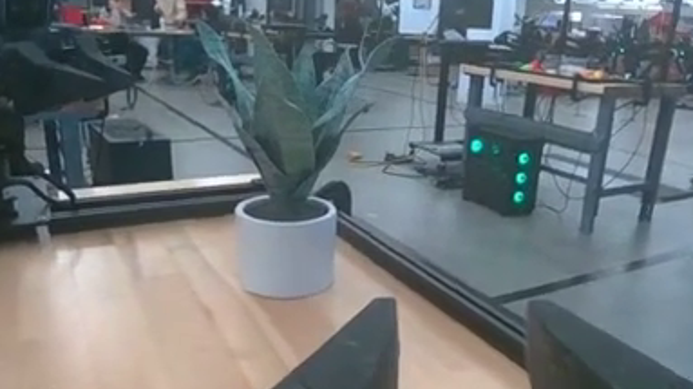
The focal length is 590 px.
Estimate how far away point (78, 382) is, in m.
0.410
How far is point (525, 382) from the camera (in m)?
0.457
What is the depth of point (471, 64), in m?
3.121
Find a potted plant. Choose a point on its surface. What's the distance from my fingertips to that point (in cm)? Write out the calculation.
Where the fingertips would meet: at (462, 343), depth: about 10.9 cm
Potted plant: at (292, 114), depth: about 47.1 cm
Forward = object depth - fingertip depth = 47.1 - 10.9 = 36.2 cm
Right of the fingertips: about -10.2 cm
Down from the fingertips: about -12.3 cm
Total distance = sqrt(forward^2 + right^2 + down^2) = sqrt(36.2^2 + (-10.2)^2 + (-12.3)^2) = 39.6 cm
